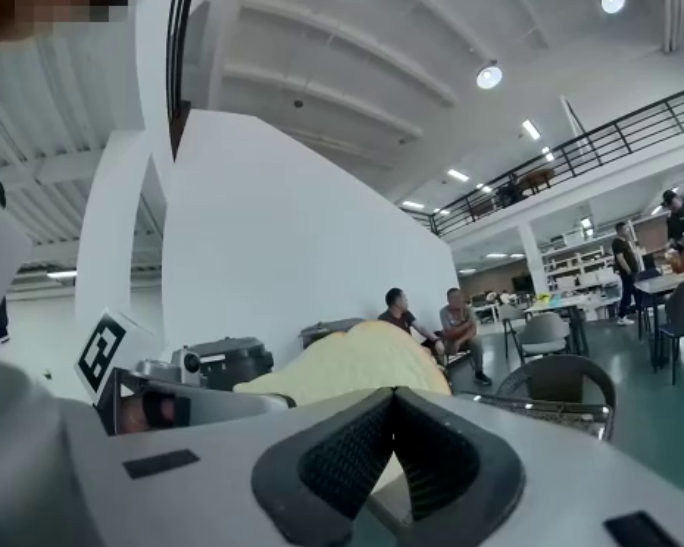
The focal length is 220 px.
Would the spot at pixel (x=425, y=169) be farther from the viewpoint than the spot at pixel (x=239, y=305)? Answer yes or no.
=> Yes.
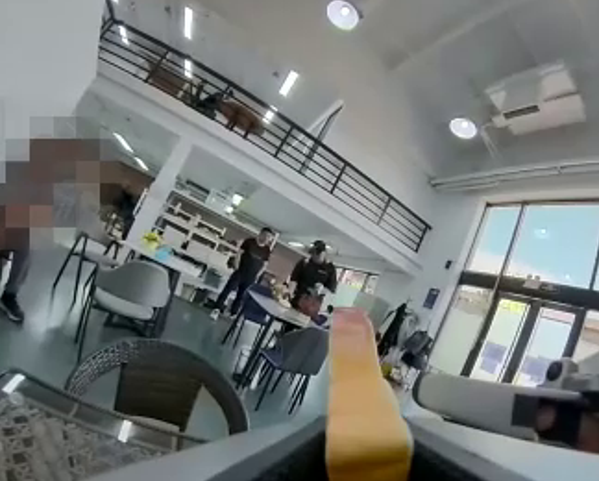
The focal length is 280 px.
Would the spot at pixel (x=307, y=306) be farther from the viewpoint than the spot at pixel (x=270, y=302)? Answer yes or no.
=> No.
